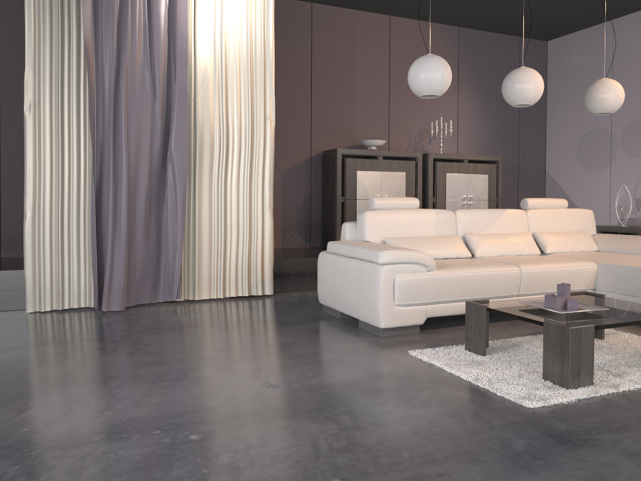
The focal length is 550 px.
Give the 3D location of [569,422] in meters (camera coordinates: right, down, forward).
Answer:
(0.94, 0.79, 2.08)

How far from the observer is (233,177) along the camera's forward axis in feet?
15.1

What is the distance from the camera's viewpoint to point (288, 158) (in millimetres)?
6031

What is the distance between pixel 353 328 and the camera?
11.8ft

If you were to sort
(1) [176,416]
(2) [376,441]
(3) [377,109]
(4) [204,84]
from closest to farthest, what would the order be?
(2) [376,441]
(1) [176,416]
(4) [204,84]
(3) [377,109]

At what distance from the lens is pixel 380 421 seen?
2077 millimetres

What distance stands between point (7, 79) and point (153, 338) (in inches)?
122

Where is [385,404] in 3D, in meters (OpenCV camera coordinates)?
(0.27, 0.78, 2.25)

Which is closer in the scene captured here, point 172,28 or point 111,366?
point 111,366

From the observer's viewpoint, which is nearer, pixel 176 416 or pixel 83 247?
pixel 176 416

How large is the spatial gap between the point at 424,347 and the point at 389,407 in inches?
38.1

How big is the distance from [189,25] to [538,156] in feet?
16.7

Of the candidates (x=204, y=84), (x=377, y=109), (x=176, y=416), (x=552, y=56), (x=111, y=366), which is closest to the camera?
(x=176, y=416)

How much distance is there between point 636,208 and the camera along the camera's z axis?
250 inches

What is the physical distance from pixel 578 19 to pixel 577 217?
303 cm

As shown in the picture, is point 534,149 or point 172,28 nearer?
point 172,28

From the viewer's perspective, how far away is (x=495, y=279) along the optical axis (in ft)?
11.9

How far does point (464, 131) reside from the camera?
22.9 ft

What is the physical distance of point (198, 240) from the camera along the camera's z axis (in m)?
4.49

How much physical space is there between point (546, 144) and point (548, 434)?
627 centimetres

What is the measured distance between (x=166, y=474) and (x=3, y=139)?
168 inches

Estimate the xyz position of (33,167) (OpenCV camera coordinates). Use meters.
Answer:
(-2.07, -0.33, 4.01)

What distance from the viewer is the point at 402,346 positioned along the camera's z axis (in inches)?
124
